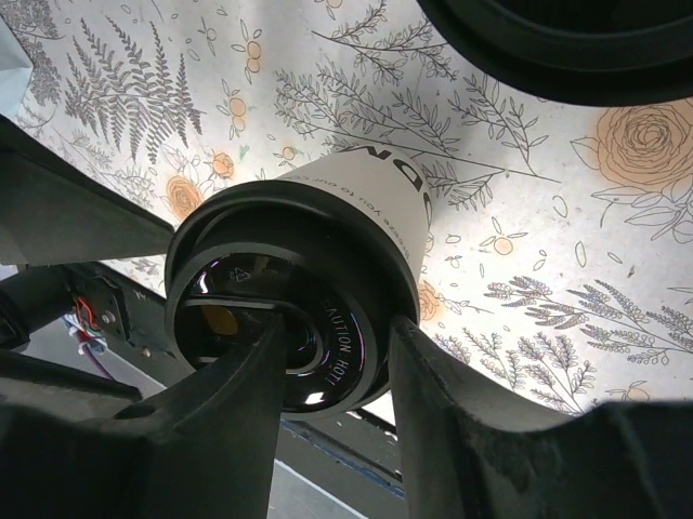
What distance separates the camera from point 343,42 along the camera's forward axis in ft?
0.75

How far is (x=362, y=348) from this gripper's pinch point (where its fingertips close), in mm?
14

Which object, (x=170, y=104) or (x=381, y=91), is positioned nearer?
(x=381, y=91)

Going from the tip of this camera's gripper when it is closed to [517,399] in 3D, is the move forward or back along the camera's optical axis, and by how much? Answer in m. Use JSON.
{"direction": "back", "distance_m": 0.067}

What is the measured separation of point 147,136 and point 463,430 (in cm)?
33.8

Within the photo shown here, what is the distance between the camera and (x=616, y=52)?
0.252ft

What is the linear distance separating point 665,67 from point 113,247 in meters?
0.20

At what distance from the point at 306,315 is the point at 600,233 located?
0.14m

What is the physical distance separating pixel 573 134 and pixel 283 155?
0.517 ft

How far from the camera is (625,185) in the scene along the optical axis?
19.3cm

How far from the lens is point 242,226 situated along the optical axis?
138 mm

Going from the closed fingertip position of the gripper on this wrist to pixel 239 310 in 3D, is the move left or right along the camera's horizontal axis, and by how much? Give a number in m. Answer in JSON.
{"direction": "left", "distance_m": 0.031}

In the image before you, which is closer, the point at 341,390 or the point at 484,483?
the point at 484,483

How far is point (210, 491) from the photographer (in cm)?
6.4

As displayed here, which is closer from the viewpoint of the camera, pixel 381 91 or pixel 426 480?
pixel 426 480

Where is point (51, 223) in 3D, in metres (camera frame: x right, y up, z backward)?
(-0.119, 0.015, -0.185)

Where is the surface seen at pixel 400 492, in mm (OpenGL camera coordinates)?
(42, -185, -369)

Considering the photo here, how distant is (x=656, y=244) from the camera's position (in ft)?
0.65

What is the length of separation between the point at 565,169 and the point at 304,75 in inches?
5.44

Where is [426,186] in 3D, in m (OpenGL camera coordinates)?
(0.039, 0.036, -0.233)

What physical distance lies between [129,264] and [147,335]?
8.3cm

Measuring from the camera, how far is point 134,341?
1.623 ft

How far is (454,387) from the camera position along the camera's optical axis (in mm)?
86

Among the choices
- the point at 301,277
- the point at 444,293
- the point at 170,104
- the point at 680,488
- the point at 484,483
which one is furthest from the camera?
the point at 170,104

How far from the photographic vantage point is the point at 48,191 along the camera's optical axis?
17.6 cm

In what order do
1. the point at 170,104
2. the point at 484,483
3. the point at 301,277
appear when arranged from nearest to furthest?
the point at 484,483 < the point at 301,277 < the point at 170,104

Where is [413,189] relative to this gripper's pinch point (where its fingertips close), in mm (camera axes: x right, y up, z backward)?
(32, 51, -57)
